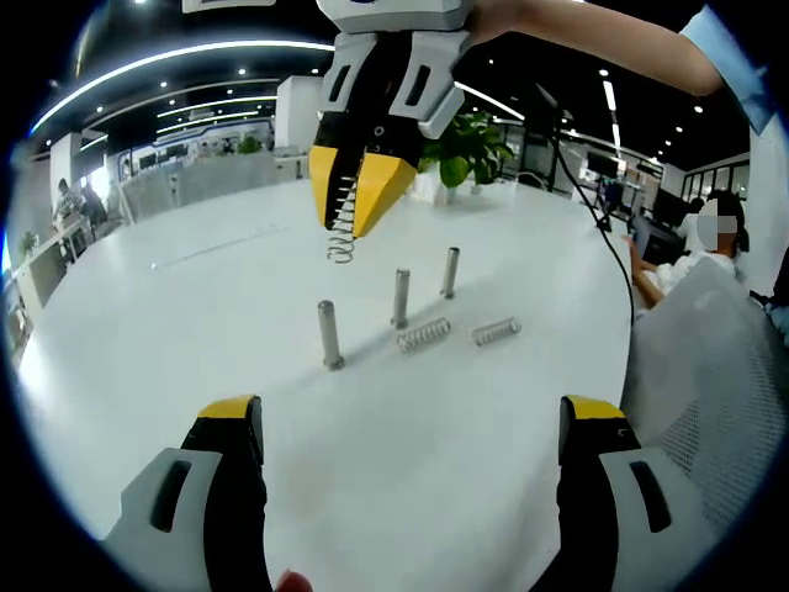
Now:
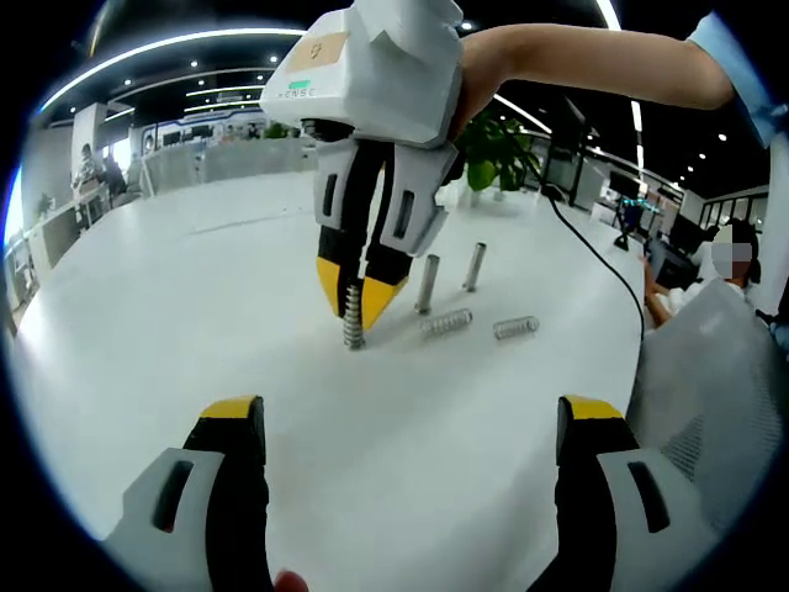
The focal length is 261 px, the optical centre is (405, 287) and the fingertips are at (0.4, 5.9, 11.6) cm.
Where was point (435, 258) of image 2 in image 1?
[406, 271]
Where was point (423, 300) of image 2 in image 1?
[399, 314]
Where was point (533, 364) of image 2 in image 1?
[517, 369]
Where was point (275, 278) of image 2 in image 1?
[255, 301]
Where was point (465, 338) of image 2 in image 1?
[445, 348]
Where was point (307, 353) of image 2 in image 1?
[290, 374]
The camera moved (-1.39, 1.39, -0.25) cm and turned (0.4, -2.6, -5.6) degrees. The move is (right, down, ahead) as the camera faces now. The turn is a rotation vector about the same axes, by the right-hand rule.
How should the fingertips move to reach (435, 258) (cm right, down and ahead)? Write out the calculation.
Same point in image 1: (406, 271)
Lens distortion: small
With the camera's turn undone = (406, 271) rotated by (-0.4, 2.6, 5.6) degrees = (419, 274)
Shift in x = 419 − 435 = -16 px
Pixels from centre = 419 − 405 = 14 px
Depth = (focal length × move right − pixels from centre × move ahead) / shift = (261 × (-1.39) − 14 × (-0.25)) / (-16) = (-362.79 − (-3.5)) / (-16) = -359.29 / (-16) = 22.5 cm
Right of the camera = (x − centre x) × depth / focal length = (435 − 405) × 22.5 / 261 = 2.6 cm
Down from the camera = (y − centre y) × depth / focal length = (258 − 287) × 22.5 / 261 = -2.5 cm
From the fingertips = (right, down, depth) − fingertips = (2.6, -2.5, 22.5) − (0.4, 5.9, 11.6) = (2.2, -8.4, 10.9) cm
Between the fingers? no
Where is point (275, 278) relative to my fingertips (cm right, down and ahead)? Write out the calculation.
Same point in image 1: (255, 301)
Lens distortion: too large to triangulate
Depth ≈ 26.9 cm
Right of the camera ≈ -14.6 cm
Down from the camera ≈ -1.1 cm
From the fingertips = (right, down, depth) − fingertips = (-14.6, -1.1, 26.9) − (0.4, 5.9, 11.6) = (-15.0, -7.0, 15.3) cm
Between the fingers? no
